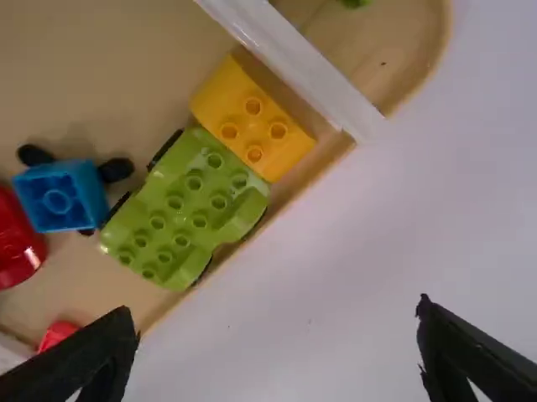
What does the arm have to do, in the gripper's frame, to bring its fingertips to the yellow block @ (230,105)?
The gripper should go 0.022 meters left, 0.046 meters up and 0.093 meters forward.
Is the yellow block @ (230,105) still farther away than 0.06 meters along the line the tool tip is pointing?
Yes.
